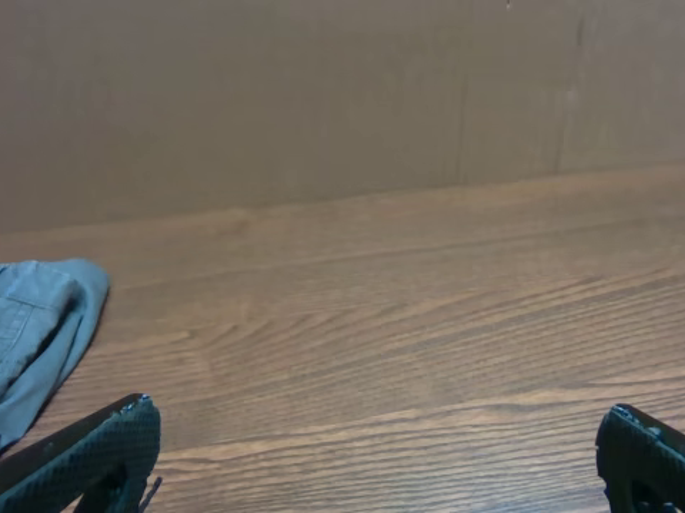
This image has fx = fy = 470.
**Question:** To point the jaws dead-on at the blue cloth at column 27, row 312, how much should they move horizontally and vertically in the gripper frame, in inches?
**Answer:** 10.3 inches to the left and 4.5 inches down

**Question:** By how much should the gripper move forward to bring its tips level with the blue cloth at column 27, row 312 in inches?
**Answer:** about 8.5 inches

